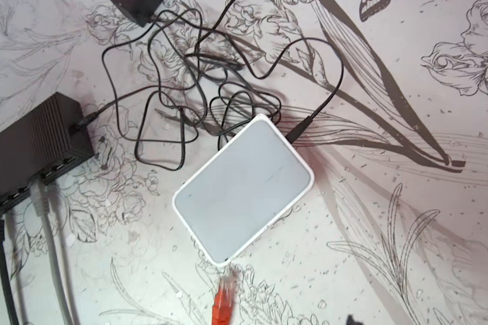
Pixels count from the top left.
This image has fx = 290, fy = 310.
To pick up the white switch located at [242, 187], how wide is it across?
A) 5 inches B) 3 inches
B) 3 inches
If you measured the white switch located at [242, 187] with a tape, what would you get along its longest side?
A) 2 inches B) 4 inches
B) 4 inches
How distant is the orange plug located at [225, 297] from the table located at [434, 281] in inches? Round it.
6 inches
